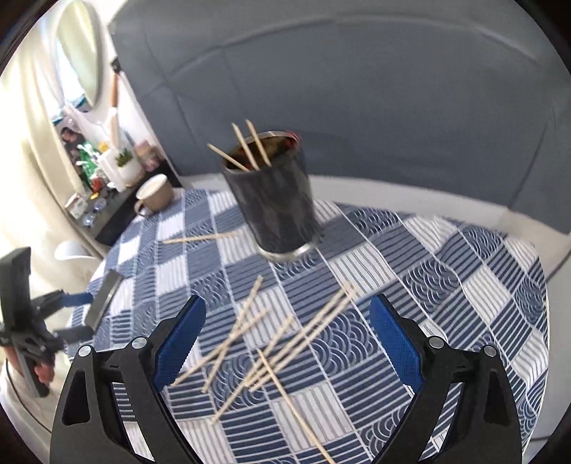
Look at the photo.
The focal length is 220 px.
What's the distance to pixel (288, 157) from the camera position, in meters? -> approx. 0.228 m
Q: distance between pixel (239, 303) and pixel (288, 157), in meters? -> approx. 0.211 m
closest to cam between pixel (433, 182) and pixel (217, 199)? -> pixel (433, 182)
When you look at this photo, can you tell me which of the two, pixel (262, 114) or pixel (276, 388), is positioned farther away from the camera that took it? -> pixel (262, 114)
